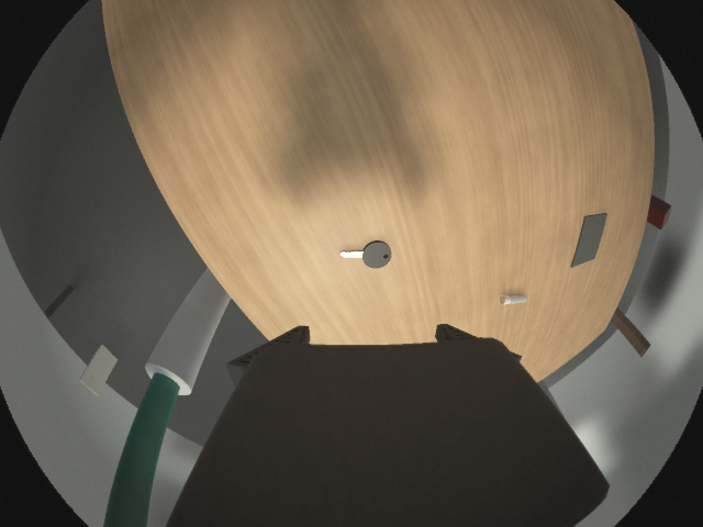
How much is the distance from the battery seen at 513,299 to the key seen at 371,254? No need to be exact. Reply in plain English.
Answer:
Estimated: 192 millimetres.
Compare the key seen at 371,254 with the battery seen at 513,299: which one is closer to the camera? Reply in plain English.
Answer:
The key, I think.
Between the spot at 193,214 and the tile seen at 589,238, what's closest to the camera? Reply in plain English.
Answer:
Should be the spot at 193,214.
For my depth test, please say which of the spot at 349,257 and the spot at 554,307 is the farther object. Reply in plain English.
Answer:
The spot at 554,307 is farther.
